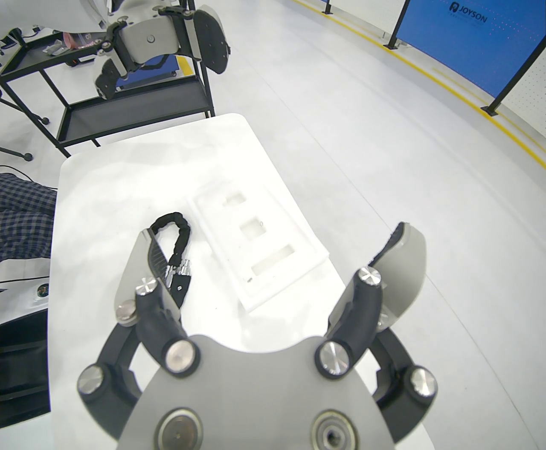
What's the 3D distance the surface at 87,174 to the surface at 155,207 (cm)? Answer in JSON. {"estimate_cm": 25.8}
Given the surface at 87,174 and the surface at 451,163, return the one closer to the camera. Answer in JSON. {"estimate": "surface at 87,174"}
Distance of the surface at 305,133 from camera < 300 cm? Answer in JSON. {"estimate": true}
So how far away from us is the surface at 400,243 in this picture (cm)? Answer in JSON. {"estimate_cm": 8.1}
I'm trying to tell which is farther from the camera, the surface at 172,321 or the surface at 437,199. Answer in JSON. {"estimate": "surface at 437,199"}
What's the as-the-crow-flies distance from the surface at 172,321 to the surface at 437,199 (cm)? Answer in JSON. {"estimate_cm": 169.5}
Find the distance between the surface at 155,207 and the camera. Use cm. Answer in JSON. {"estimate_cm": 51.4}
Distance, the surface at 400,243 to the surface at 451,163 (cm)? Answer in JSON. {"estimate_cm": 195.2}
